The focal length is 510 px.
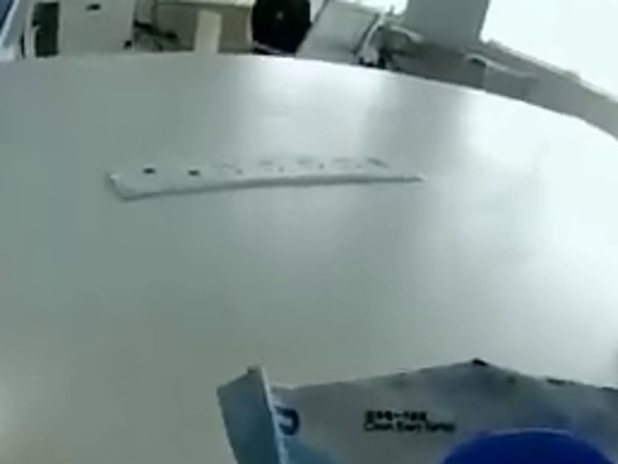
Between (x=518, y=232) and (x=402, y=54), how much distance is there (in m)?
2.644

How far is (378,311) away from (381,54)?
2976 mm

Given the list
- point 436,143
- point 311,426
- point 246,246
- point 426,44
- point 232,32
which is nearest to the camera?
point 311,426

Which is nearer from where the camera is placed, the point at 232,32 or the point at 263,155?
the point at 263,155

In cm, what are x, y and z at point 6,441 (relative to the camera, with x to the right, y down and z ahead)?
(-11.4, 7.3, 15.3)

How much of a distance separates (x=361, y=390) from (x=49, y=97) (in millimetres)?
550

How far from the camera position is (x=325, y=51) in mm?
2473

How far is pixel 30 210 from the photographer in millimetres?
302

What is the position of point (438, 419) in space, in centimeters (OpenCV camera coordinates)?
(4.3, 5.8, 15.2)

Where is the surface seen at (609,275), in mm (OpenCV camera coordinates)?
(292, 26, 434)

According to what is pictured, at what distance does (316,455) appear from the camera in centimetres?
13.3

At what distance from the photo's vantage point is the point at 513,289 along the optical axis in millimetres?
347

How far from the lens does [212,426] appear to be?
0.608ft

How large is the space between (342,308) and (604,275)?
30.7 cm

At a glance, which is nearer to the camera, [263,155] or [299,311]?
[299,311]

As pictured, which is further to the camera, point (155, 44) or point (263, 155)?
point (155, 44)

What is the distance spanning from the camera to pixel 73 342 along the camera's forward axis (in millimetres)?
208

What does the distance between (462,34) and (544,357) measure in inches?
114.84

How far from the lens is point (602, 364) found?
0.294 meters

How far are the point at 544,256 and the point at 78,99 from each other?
0.518m

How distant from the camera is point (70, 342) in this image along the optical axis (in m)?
0.207

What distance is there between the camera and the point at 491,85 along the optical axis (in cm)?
232.1

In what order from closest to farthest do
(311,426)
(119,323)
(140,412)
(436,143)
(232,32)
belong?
(311,426) → (140,412) → (119,323) → (436,143) → (232,32)
